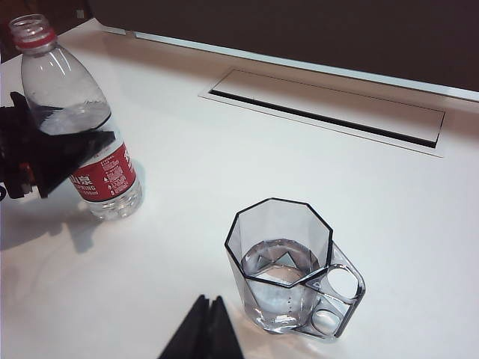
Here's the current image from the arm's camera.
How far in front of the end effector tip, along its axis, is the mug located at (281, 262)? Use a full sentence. The approach depth from the fingertips to the mug located at (281, 262) is about 7.2 inches.
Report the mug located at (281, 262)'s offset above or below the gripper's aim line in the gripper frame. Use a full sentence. For the arm to point straight at the mug located at (281, 262), its up/down shift in the gripper's frame is 6.5 inches down.
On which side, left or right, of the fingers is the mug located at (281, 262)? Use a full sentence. With the gripper as reference, the mug located at (281, 262) sits to the right.
